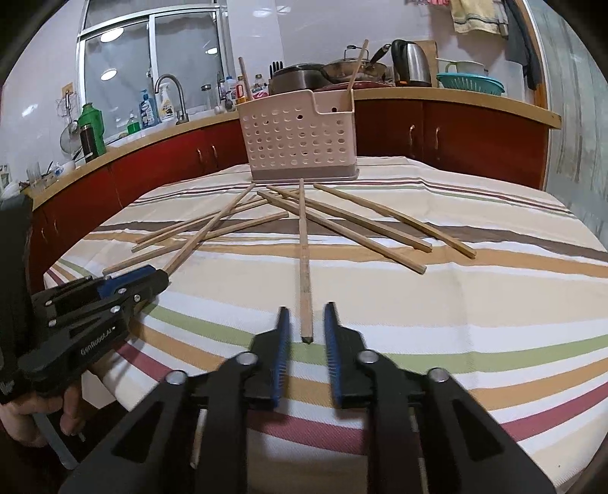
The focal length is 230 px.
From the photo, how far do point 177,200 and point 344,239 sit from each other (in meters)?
0.359

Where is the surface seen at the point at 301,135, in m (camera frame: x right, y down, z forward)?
(-0.004, -0.182, 0.317)

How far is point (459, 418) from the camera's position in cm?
4.7

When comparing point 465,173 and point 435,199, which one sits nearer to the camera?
point 435,199

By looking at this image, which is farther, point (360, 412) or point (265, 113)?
point (265, 113)

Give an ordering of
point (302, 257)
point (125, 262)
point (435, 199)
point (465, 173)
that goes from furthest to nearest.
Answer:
point (465, 173) > point (435, 199) > point (125, 262) > point (302, 257)

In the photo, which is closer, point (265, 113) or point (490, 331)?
point (490, 331)

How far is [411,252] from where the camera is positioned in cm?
17.1

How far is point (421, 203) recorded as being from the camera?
0.238m

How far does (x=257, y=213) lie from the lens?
0.897 ft

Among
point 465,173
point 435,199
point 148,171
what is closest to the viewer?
point 435,199

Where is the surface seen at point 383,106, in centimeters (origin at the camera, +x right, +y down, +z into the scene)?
(24.5, -46.8, 59.1)

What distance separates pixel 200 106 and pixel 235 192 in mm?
1452

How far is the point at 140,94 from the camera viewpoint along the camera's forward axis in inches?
34.99

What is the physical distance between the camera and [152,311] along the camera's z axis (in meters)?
0.151

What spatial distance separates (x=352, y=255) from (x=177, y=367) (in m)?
0.146

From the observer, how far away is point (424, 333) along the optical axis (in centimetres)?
11.0

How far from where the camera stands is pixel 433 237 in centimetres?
18.1

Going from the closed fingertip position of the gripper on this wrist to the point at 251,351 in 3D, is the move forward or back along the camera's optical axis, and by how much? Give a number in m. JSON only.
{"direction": "back", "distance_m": 0.041}

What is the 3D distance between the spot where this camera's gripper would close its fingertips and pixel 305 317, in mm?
3

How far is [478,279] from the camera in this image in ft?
0.435

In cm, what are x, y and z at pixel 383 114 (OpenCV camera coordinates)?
(24.7, -44.7, 60.5)

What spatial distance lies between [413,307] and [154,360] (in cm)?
16.3

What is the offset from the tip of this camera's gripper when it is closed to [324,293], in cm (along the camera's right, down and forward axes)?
(1.1, -1.3, 1.9)

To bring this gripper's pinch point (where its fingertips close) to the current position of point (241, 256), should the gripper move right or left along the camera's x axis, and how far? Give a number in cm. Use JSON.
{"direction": "left", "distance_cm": 5.6}

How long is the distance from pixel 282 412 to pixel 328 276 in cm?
9.7
